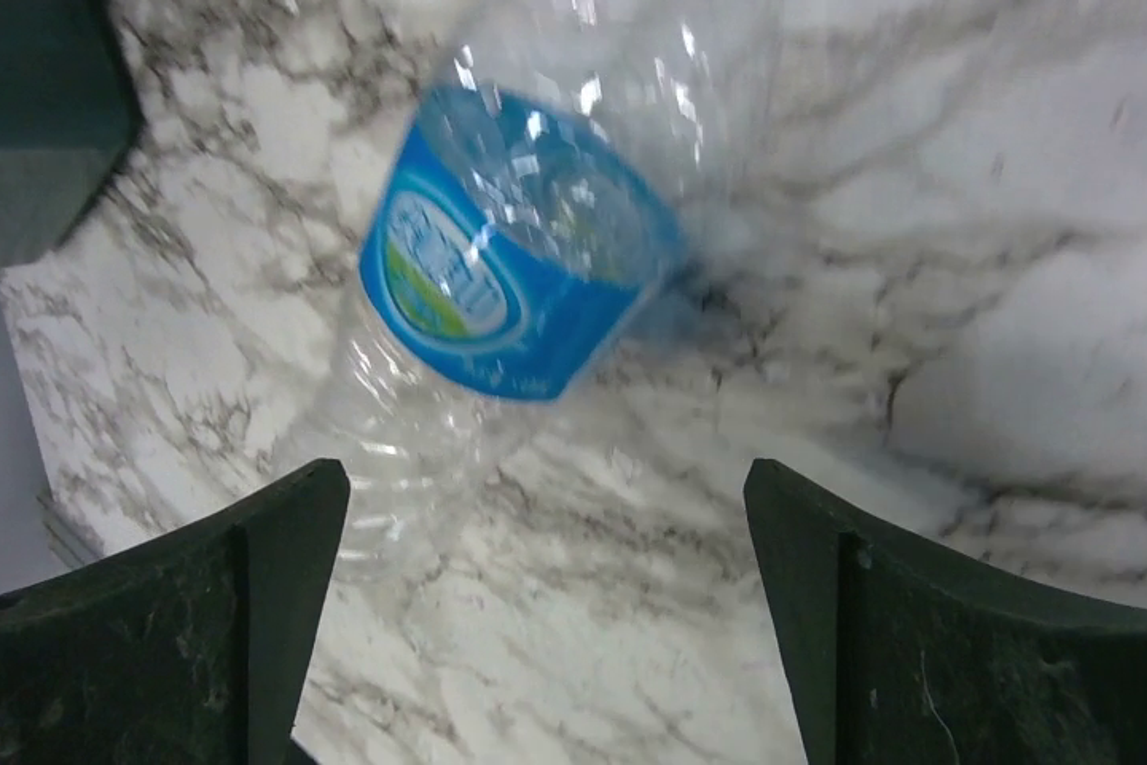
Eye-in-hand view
1. With axes x right, y up, z backward, give the vector in cm that goes from the camera to the blue label.
-1.3, 1.3, -13.4
2. pos of the bottle relative to cam, x right, y up, z backward, in cm
0.8, 4.5, -13.5
